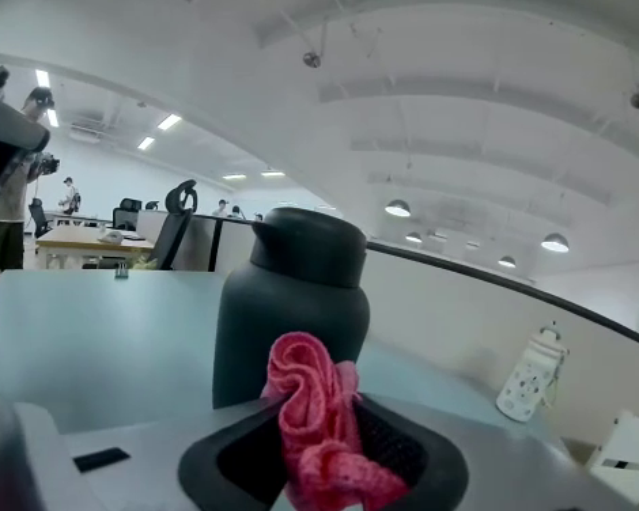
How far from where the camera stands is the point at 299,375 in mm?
85

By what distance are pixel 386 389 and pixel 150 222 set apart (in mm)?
2104

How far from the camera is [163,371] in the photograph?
0.211 metres

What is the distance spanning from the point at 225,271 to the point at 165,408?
77.4 cm

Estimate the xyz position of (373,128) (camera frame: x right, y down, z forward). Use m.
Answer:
(0.998, -2.484, 3.673)

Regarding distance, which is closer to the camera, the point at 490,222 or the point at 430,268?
the point at 430,268

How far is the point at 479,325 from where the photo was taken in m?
0.383

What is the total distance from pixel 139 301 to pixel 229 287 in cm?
43.0

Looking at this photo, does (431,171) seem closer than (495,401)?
No

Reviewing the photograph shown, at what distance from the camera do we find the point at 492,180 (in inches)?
133.25

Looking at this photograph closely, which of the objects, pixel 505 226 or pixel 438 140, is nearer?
pixel 438 140

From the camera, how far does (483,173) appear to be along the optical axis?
11.084 feet

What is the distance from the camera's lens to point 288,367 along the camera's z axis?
0.291 feet

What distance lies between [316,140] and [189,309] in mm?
4168

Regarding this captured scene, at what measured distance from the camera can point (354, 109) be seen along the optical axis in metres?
3.349

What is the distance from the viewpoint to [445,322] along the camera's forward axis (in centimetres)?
42.5

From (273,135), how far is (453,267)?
357.9 centimetres

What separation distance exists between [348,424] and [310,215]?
12.5cm

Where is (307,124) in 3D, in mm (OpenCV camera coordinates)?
(-225, -2412, 3538)

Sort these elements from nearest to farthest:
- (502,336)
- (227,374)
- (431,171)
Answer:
(227,374), (502,336), (431,171)

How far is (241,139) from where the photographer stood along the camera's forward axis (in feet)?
9.323

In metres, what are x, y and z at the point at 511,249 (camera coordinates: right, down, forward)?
(5.245, -0.367, 4.376)

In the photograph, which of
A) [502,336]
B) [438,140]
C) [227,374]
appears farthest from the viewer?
[438,140]
